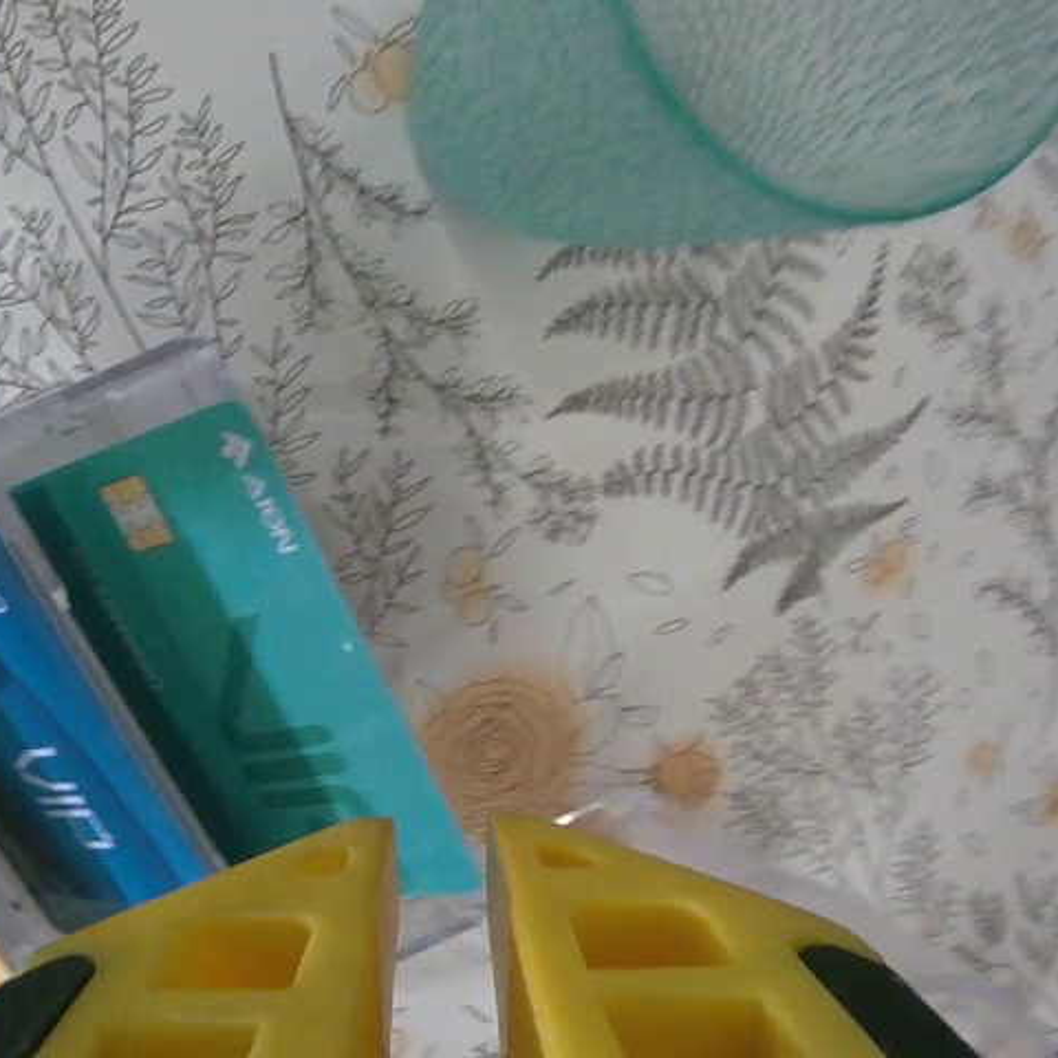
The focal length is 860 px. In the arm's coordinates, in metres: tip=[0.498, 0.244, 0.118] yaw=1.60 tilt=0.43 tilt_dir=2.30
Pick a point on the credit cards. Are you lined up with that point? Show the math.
Credit cards: pixel (254, 640)
Where the gripper would land: (358, 731)
Gap right in the picture ≈ -0.014 m
Gap up in the picture ≈ 0.013 m
Picture right, in the arm's axes = (cos(yaw), sin(yaw)) = (cos(1.60), sin(1.60)) = (-0.029, 1.000)
Picture up, in the arm's axes = (-sin(yaw), cos(yaw)) = (-1.000, -0.029)
Move = gap right × picture right + gap up × picture up = -0.014 × (-0.029, 1.000) + 0.013 × (-1.000, -0.029) = (-0.013, -0.014) m
Target = tip + move = (0.498, 0.244) + (-0.013, -0.014) = (0.485, 0.230) m
Distance to move = √((-0.013)² + (-0.014)²) = 0.019 m
Lined up (within 0.02 m)? 0.019 < 0.02, so yes
